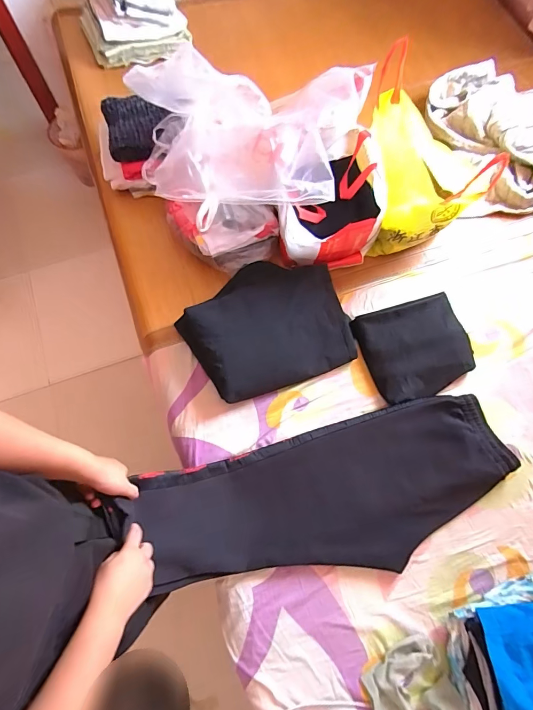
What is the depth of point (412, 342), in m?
0.972
